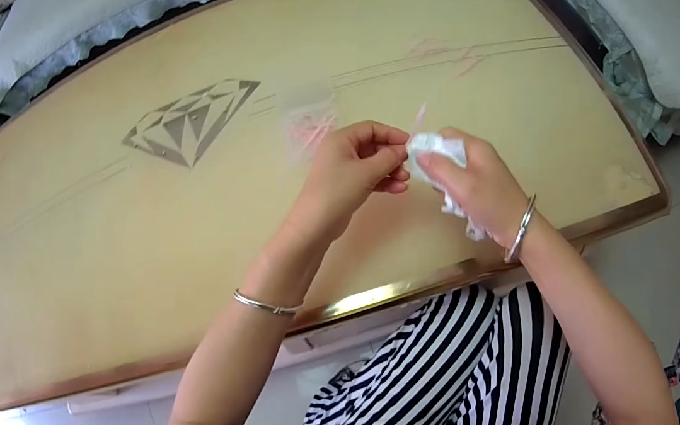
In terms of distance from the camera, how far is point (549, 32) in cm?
53.7

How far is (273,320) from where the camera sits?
312 millimetres

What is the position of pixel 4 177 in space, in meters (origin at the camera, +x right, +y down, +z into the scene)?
(-0.661, -0.103, 0.550)

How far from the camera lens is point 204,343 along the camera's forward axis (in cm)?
30.2

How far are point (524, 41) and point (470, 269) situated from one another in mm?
381

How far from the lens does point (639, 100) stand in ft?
2.33

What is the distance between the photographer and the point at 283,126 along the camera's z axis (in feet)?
1.65

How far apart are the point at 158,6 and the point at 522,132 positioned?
110.2 centimetres

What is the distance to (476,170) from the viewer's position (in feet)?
0.97

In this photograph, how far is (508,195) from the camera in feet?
0.95

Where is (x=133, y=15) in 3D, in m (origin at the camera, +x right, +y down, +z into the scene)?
(-0.637, -0.642, 0.973)

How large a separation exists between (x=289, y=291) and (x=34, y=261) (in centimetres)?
47.1

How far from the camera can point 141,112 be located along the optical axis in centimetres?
55.7

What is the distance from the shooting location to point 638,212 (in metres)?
0.42

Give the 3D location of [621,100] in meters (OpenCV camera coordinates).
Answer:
(0.652, -0.296, 0.710)
